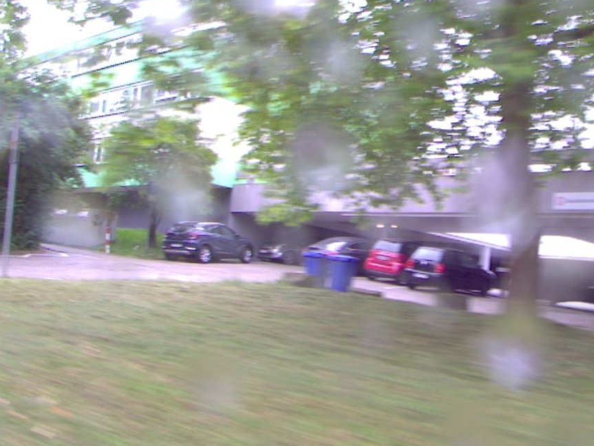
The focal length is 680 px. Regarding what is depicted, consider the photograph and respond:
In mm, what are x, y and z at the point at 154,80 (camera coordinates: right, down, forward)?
(-1412, -1404, 7776)

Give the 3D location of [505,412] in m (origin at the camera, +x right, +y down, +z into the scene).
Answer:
(1.91, 1.68, 6.00)

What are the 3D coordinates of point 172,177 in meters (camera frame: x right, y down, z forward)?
(-5.31, -1.89, 32.77)

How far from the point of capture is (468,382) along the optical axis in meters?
7.30

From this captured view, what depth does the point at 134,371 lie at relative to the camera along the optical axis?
23.8 ft

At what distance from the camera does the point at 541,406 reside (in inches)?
245

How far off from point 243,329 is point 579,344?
504 cm

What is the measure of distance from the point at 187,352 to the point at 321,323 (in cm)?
310

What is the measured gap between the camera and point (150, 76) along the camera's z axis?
7725mm

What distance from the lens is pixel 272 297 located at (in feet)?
46.6

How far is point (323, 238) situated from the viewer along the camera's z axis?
37.7 meters

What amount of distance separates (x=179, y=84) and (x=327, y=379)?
11.4ft

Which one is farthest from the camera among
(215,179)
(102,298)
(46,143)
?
(215,179)

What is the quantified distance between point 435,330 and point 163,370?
4609mm

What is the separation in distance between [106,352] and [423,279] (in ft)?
49.0

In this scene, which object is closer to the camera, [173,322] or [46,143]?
[173,322]

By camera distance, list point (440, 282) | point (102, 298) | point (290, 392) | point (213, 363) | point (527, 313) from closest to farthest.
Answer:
point (290, 392) → point (213, 363) → point (527, 313) → point (102, 298) → point (440, 282)

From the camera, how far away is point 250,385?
6824mm

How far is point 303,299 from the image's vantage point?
45.8ft

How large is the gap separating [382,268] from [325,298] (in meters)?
9.87

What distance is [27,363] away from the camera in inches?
290

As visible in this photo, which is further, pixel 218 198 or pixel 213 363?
pixel 218 198

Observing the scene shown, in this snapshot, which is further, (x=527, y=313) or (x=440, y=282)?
(x=440, y=282)
